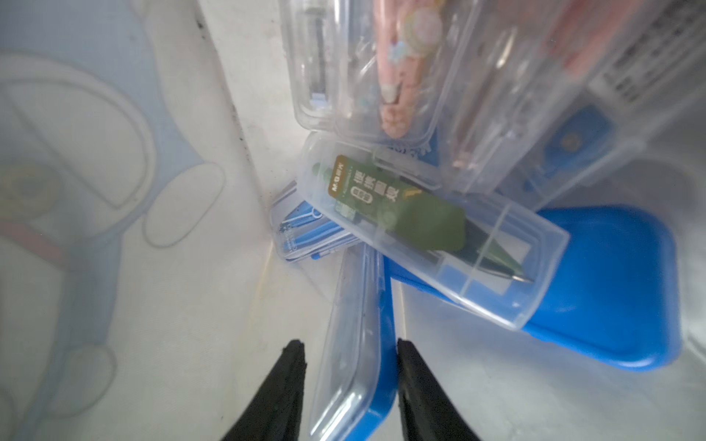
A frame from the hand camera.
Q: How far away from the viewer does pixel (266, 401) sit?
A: About 6.6 centimetres.
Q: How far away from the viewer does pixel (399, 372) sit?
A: About 9.2 centimetres.
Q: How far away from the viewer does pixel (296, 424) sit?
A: About 8.4 centimetres.
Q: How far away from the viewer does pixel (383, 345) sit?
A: About 9.4 centimetres.
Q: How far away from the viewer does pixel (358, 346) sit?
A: About 9.2 centimetres.
